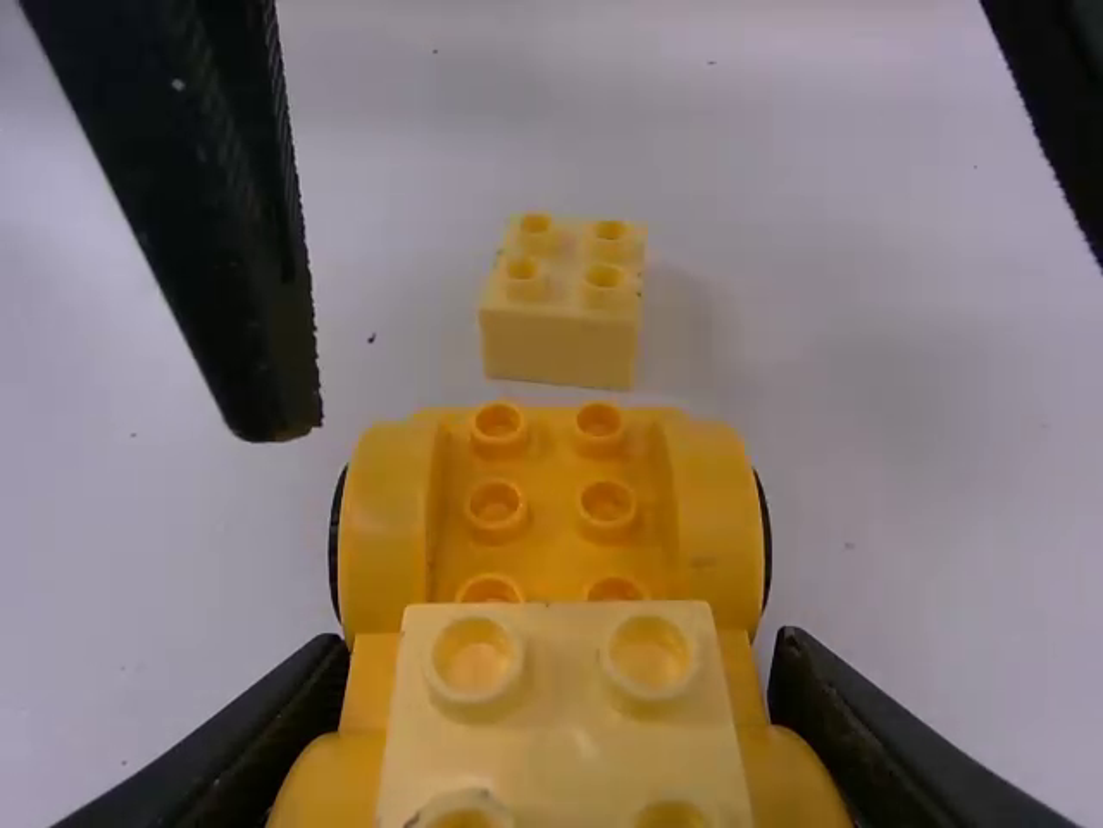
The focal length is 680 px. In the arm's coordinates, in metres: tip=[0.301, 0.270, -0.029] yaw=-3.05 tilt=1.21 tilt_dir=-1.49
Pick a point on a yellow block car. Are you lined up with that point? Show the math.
Yellow block car: pixel (552, 526)
Where the gripper would land if lowered straight down: (558, 669)
Error right in the picture ≈ -0.001 m
Error up in the picture ≈ 0.015 m
Picture right, in the arm's axes = (cos(yaw), sin(yaw)) = (cos(-3.05), sin(-3.05)) = (-0.996, -0.091)
Picture up, in the arm's axes = (-sin(yaw), cos(yaw)) = (0.091, -0.996)
Move = error right × picture right + error up × picture up = -0.001 × (-0.996, -0.091) + 0.015 × (0.091, -0.996) = (0.002, -0.015) m
Target = tip + move = (0.301, 0.270) + (0.002, -0.015) = (0.303, 0.255) m
Distance to move = √(0.002² + (-0.015)²) = 0.015 m
Lined up (within 0.02 m)? 0.015 < 0.02, so yes
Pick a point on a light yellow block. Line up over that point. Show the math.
Light yellow block: pixel (560, 338)
Where the gripper would land if lowered straight down: (558, 669)
Error right in the picture ≈ 0.001 m
Error up in the picture ≈ 0.068 m
Picture right, in the arm's axes = (cos(yaw), sin(yaw)) = (cos(-3.05), sin(-3.05)) = (-0.996, -0.091)
Picture up, in the arm's axes = (-sin(yaw), cos(yaw)) = (0.091, -0.996)
Move = error right × picture right + error up × picture up = 0.001 × (-0.996, -0.091) + 0.068 × (0.091, -0.996) = (0.005, -0.068) m
Target = tip + move = (0.301, 0.270) + (0.005, -0.068) = (0.306, 0.202) m
Distance to move = √(0.005² + (-0.068)²) = 0.068 m
Lined up before moving (within 0.02 m)? 0.068 ≥ 0.02, so no
